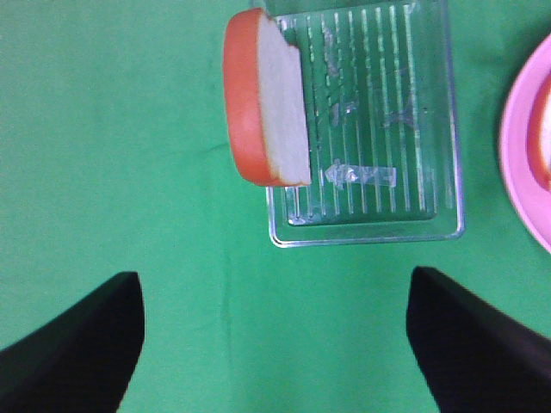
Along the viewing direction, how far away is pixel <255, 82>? 0.214 meters
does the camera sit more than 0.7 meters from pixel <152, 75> no
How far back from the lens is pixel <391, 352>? 0.348 meters
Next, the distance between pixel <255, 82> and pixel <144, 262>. 0.222 meters
